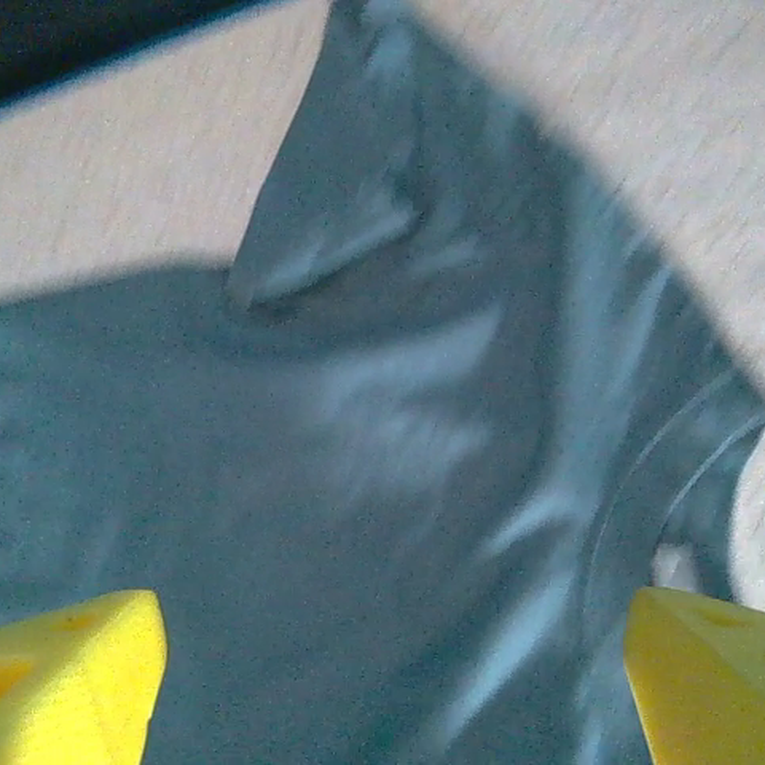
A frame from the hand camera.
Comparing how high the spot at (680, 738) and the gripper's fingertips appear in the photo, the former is lower.
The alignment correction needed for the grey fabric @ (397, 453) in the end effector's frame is 0.5 centimetres right and 10.7 centimetres down.
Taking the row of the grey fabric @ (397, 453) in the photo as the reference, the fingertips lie below it.
